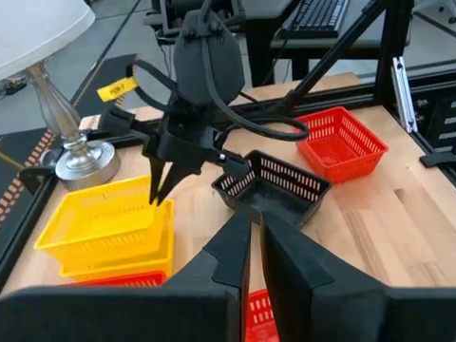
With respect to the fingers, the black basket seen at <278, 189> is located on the right.
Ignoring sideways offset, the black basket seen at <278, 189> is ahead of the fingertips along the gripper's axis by 39.5 centimeters.
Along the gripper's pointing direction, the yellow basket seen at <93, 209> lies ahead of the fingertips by 33.7 centimeters.
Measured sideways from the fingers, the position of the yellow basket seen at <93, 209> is 21.9 centimeters to the left.
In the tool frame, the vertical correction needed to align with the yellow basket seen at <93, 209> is 16.2 centimeters down.
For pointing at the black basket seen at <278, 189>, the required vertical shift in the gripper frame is down.
